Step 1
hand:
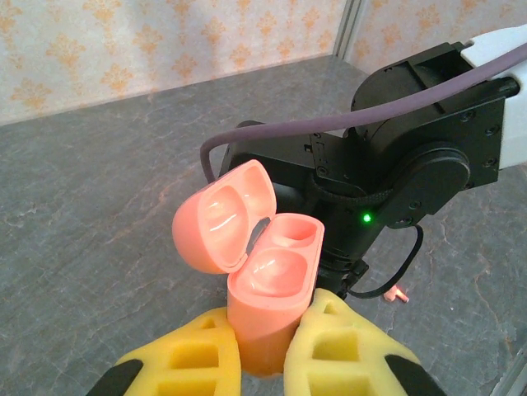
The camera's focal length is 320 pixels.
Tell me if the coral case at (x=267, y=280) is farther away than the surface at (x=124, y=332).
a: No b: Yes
a
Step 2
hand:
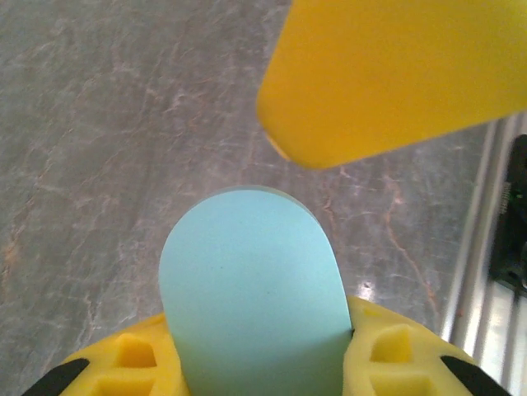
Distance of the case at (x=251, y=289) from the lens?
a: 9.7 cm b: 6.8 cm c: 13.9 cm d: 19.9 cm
b
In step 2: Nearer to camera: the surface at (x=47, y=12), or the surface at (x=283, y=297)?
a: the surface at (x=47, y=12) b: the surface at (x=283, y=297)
b
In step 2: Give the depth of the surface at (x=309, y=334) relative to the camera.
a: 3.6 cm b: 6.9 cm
b
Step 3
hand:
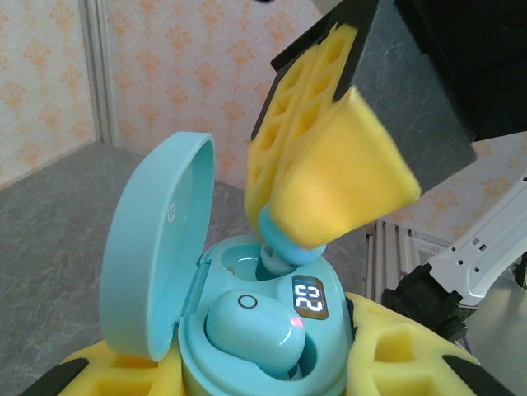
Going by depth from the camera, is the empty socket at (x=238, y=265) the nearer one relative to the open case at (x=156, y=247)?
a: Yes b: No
b
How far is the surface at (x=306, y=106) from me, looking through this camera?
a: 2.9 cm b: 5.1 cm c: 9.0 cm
c
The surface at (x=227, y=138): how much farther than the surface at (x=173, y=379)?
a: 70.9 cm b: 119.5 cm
a
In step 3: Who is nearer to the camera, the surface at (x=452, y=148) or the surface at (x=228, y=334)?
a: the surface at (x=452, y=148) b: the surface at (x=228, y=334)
b
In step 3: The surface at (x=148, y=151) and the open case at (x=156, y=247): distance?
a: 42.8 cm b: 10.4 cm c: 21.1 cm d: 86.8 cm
d
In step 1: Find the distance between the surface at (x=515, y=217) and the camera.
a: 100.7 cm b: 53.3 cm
b
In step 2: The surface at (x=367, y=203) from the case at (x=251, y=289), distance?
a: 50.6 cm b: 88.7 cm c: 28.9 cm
c
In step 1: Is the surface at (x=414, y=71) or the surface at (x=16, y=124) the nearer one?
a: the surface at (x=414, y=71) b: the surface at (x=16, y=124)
a
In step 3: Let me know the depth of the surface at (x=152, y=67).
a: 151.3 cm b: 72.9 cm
b
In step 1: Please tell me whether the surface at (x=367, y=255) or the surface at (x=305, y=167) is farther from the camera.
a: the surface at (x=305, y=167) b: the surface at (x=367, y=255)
b
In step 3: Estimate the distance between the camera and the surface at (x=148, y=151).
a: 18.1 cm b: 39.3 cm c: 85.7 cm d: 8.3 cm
c
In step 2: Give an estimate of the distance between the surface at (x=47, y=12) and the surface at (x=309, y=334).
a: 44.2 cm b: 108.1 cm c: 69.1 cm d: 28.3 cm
a
